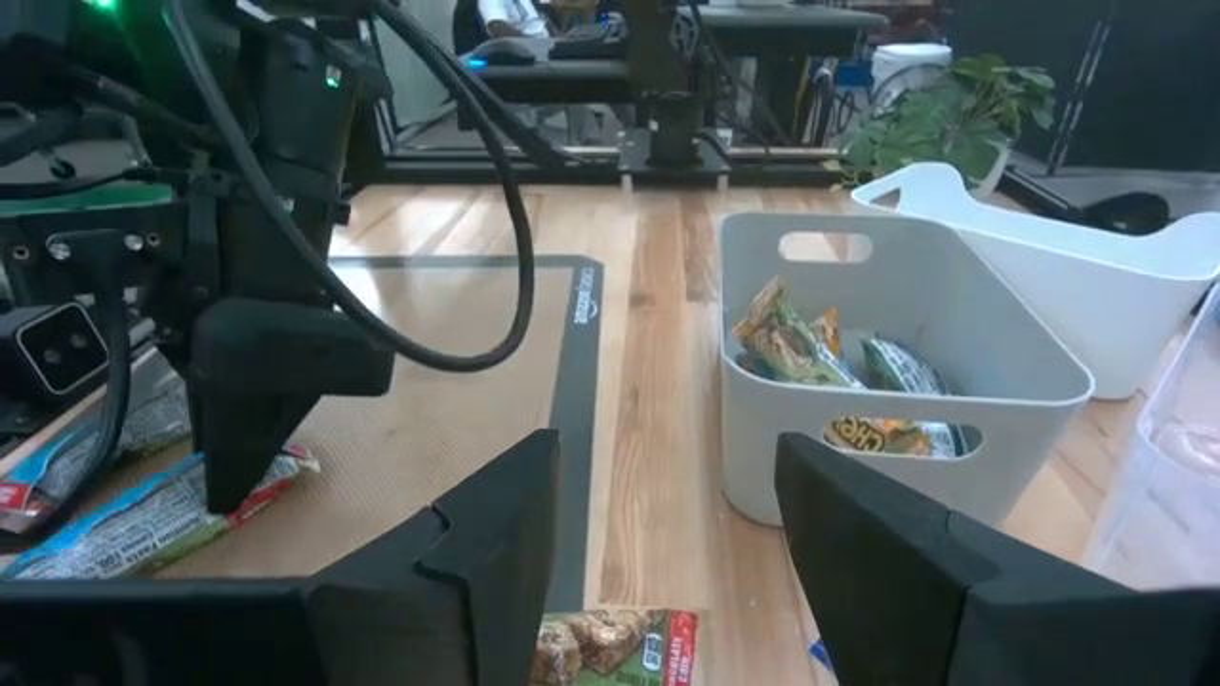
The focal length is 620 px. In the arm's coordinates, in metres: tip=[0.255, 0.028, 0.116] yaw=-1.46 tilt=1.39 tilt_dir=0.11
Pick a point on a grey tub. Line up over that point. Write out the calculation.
Grey tub: at (915, 363)
Spot straight below the gripper: below the image
Gap right in the image ≈ 0.162 m
Gap up in the image ≈ 0.210 m
Image right, in the arm's axes = (cos(yaw), sin(yaw)) = (cos(-1.46), sin(-1.46)) = (0.111, -0.994)
Image up, in the arm's axes = (-sin(yaw), cos(yaw)) = (0.994, 0.111)
Move = gap right · image right + gap up · image up = 0.162 · (0.111, -0.994) + 0.210 · (0.994, 0.111) = (0.227, -0.138) m
New position = tip + move = (0.255, 0.028) + (0.227, -0.138) = (0.482, -0.110) m
Distance to move = √(0.227² + (-0.138)²) = 0.266 m
Lined up to begin with (within 0.02 m)? 0.266 ≥ 0.02, so no
